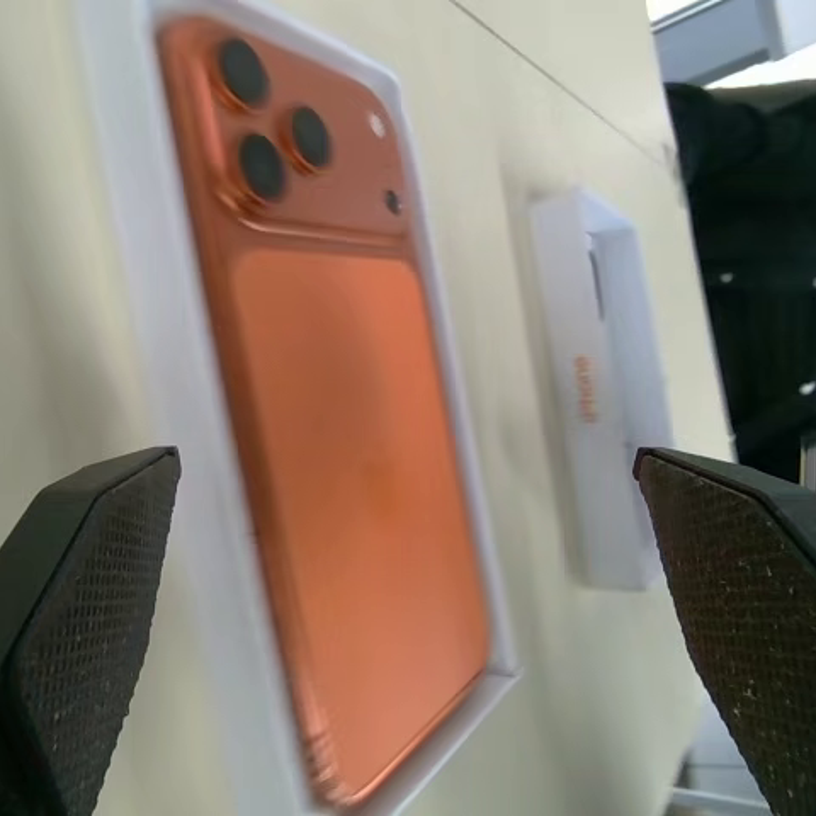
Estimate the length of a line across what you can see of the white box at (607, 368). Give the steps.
True size ≈ 18.2 cm
Edge pixels: (580, 191), (641, 588)
Size in pixels = √((641 - 580)² + (588 - 191)²) = 402 px
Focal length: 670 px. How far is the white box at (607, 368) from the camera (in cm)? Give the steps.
Distance = focal length · true size / size in pixels = 670 · 18.2 / 402 = 30.3 cm
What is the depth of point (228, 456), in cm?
11.8
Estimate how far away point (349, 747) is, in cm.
13.3
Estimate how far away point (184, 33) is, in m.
0.123
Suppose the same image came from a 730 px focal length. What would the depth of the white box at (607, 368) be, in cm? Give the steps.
Distance = focal length · true size / size in pixels = 730 · 18.2 / 402 = 33.0 cm
